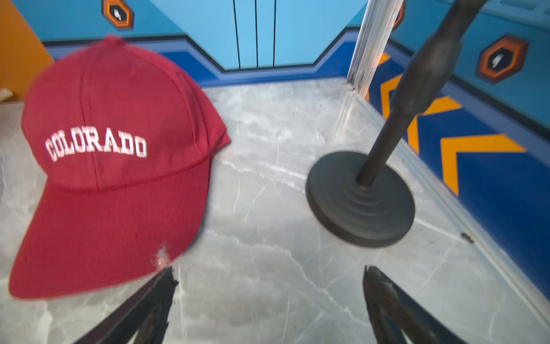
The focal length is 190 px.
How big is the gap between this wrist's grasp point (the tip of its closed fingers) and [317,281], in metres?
0.095

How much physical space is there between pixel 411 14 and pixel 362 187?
320mm

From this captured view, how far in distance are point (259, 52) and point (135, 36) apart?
222 millimetres

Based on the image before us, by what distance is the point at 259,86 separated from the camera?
389 mm

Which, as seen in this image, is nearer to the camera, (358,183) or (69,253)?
(69,253)

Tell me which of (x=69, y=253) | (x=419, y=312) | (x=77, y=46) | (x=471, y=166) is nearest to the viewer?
(x=419, y=312)

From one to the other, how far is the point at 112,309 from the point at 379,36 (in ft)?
1.770

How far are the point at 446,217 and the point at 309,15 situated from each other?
375mm

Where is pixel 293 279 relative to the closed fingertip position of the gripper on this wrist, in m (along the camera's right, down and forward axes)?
(0.021, 0.041, 0.074)

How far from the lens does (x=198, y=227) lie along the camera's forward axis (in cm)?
18.7

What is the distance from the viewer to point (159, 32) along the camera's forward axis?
0.341 metres

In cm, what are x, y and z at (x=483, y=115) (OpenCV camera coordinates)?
(26.9, -6.2, 24.1)

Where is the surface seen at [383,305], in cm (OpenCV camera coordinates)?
(4.8, 5.3, 8.0)

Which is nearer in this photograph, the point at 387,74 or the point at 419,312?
the point at 419,312

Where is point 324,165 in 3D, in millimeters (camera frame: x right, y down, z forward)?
(68, -3, 235)

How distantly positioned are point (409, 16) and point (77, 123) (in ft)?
1.575

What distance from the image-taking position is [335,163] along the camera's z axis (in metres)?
0.234

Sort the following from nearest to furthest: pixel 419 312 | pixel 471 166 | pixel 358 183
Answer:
1. pixel 419 312
2. pixel 358 183
3. pixel 471 166

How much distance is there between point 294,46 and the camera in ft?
1.309

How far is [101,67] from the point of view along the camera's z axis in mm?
171

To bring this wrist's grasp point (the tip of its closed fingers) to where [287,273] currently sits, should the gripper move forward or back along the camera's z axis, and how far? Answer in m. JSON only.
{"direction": "forward", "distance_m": 0.077}

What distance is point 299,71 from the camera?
43.5 cm

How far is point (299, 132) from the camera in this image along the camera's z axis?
299 mm

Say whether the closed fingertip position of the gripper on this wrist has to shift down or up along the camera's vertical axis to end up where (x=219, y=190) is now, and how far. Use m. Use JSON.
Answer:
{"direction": "up", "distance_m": 0.026}

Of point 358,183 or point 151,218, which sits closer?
point 151,218

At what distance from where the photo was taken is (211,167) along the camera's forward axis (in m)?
0.251

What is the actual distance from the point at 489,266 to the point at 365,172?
136 millimetres
